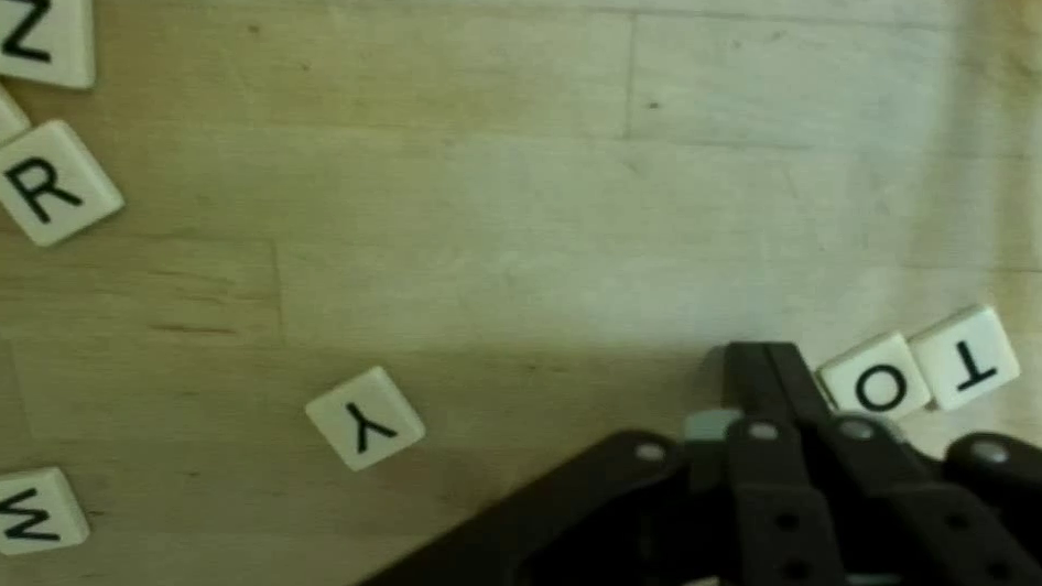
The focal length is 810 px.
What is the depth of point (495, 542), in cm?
9.9
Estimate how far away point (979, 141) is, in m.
0.158
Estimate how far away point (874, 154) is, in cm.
15.9
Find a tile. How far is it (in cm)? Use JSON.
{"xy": [45, 176], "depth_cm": 15.0}
